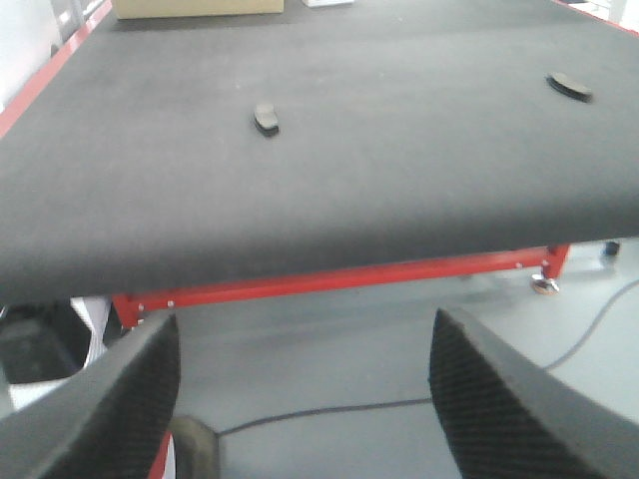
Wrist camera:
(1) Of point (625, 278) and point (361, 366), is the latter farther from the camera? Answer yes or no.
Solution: No.
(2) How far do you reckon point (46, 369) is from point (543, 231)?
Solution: Somewhere around 0.67 meters.
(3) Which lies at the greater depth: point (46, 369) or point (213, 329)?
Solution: Probably point (213, 329).
